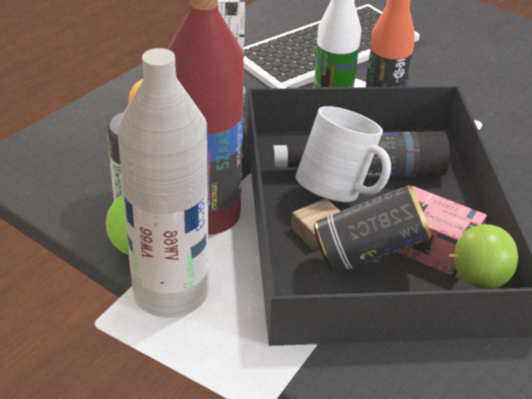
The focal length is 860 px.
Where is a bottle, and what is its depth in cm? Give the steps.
Position in the image: (165, 191)
Endpoints: (122, 183), (206, 182)
Size in the image = sqrt((206 - 122)**2 + (183 - 182)**2) = 84 px
Physical size ~ 8.5 cm
Depth = focal length * physical size / size in the image = 860 * 8.5 / 84 = 87.0 cm
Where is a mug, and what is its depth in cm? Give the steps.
Position in the image: (342, 155)
Endpoints: (307, 143), (389, 172)
Size in the image = sqrt((389 - 307)**2 + (172 - 143)**2) = 87 px
Physical size ~ 10.9 cm
Depth = focal length * physical size / size in the image = 860 * 10.9 / 87 = 107.7 cm
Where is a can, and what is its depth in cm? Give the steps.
Position in the image: (371, 229)
Endpoints: (320, 250), (422, 210)
Size in the image = sqrt((422 - 320)**2 + (250 - 210)**2) = 110 px
Physical size ~ 12.1 cm
Depth = focal length * physical size / size in the image = 860 * 12.1 / 110 = 94.6 cm
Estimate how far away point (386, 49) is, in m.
1.184
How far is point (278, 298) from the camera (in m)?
0.892
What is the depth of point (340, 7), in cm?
116.7
